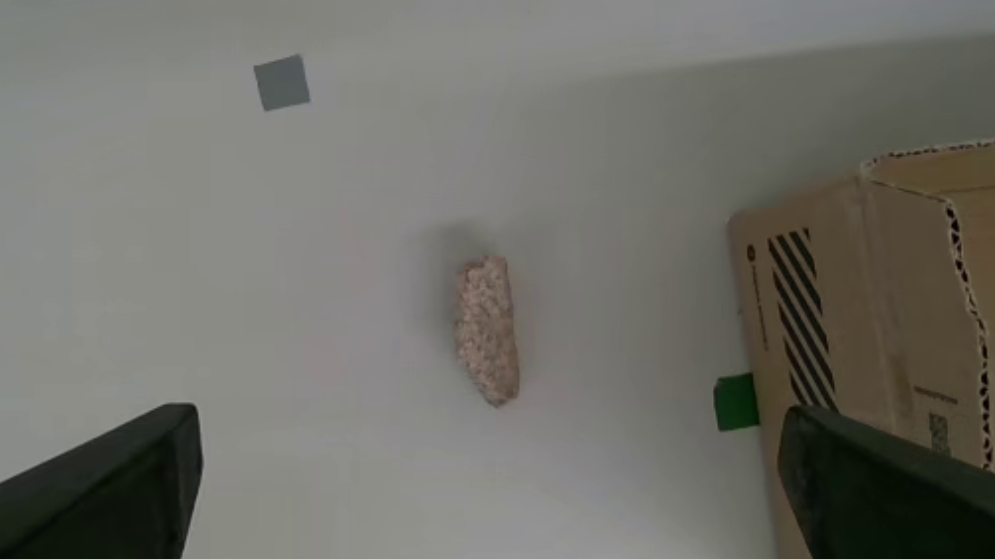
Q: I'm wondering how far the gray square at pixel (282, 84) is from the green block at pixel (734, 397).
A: 25.9 centimeters
